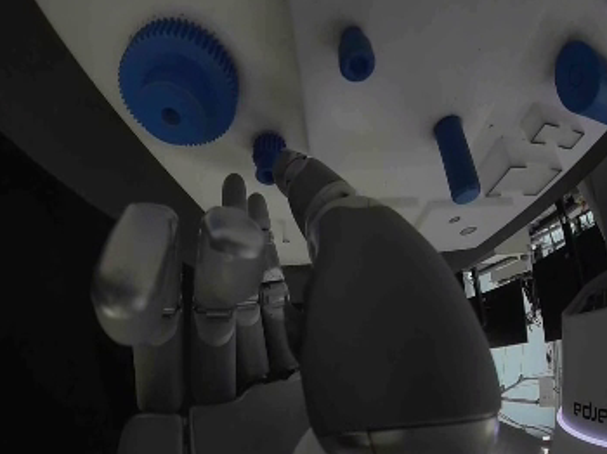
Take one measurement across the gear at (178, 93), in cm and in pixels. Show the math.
Real size ≈ 5.1 cm
Opposite edges: (178, 18), (178, 144)
Apparent size = 144 - 18 = 126 px
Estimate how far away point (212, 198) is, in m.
0.196
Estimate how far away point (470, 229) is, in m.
0.254
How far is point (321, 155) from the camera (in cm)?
13.6
